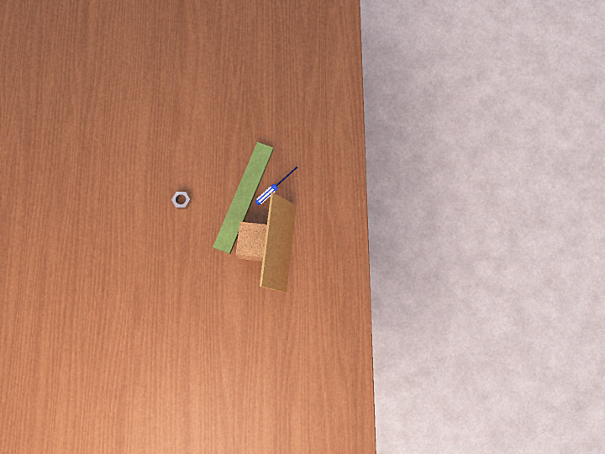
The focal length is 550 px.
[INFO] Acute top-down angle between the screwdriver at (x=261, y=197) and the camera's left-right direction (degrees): 43
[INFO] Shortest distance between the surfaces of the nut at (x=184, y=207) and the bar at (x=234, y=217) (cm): 7.9
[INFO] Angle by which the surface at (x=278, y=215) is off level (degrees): 62
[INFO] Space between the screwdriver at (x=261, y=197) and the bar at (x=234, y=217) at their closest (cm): 0.6
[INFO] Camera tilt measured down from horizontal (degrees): 78
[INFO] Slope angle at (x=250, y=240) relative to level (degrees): 0
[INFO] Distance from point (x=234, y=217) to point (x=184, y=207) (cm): 10.0
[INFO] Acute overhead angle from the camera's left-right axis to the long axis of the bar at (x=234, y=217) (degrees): 69
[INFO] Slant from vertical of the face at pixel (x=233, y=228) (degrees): 89
